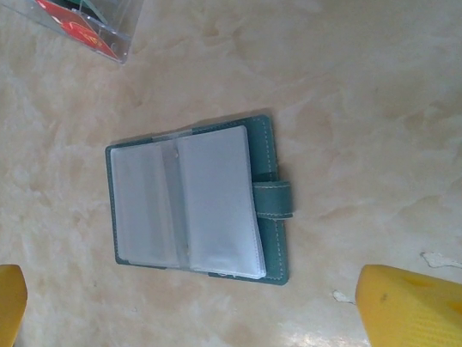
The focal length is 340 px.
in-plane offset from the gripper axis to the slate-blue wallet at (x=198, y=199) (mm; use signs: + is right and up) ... +6, -56
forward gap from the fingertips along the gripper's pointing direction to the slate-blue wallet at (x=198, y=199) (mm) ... 126
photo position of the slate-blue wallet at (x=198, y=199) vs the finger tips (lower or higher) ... higher
